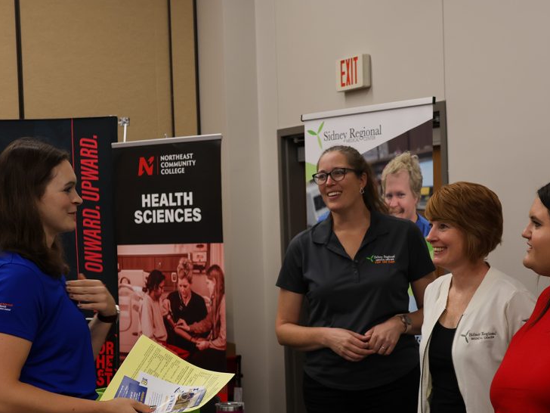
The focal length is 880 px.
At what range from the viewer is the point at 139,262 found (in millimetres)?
5138

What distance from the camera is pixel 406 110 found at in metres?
4.37

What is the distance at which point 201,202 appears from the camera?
5.01 meters

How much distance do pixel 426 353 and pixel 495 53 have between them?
2.00 meters

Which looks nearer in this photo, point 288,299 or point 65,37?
point 288,299

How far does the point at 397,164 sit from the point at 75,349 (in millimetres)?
2823

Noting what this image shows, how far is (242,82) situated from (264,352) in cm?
186

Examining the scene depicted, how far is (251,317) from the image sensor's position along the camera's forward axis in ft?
19.9

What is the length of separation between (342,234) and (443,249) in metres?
0.63

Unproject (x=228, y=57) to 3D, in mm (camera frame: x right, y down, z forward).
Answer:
(-318, -1020, 6047)

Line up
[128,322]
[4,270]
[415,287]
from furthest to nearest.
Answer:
[128,322] > [415,287] > [4,270]

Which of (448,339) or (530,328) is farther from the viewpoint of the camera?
(448,339)

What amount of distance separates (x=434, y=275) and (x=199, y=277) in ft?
6.99

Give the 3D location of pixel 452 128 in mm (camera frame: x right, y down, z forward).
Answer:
(883, -389, 4380)

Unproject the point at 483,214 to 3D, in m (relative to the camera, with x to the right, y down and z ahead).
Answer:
(0.62, 0.02, 2.61)

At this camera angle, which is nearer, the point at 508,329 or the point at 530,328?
the point at 530,328

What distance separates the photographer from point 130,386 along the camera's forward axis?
209 centimetres

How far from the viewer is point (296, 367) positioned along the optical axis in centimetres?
569

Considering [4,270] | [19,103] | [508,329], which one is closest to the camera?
[4,270]

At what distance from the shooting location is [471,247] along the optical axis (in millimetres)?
2583

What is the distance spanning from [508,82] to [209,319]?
2140 millimetres

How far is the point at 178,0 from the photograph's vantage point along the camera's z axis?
21.4 ft

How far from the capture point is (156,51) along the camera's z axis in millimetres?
6449
